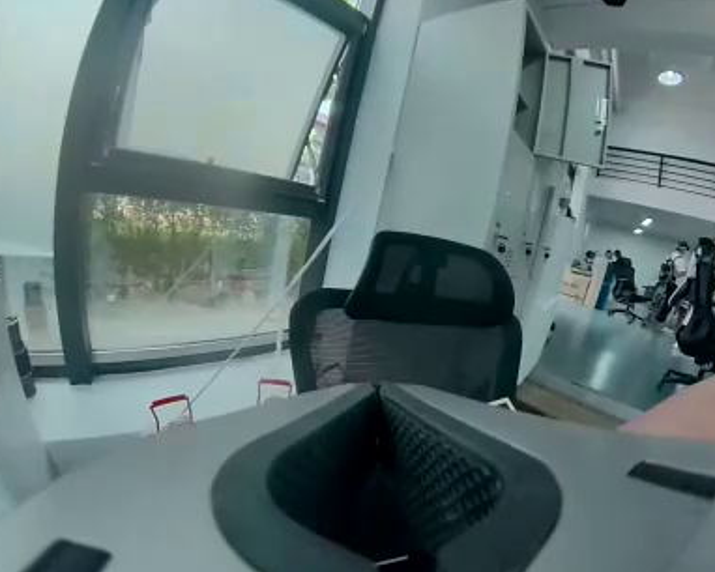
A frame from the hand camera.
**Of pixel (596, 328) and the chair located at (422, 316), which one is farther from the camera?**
Pixel (596, 328)

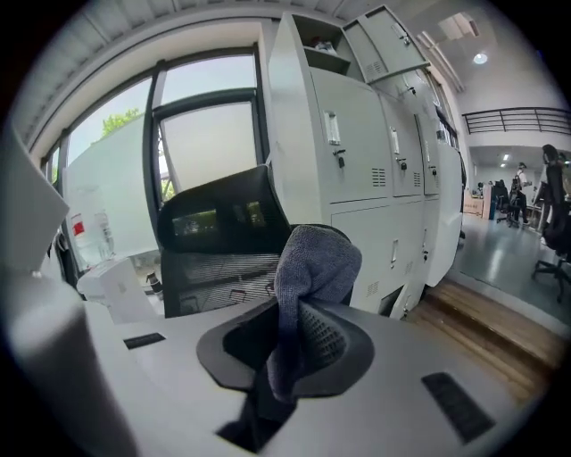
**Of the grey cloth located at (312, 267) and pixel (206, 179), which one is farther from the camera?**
Pixel (206, 179)

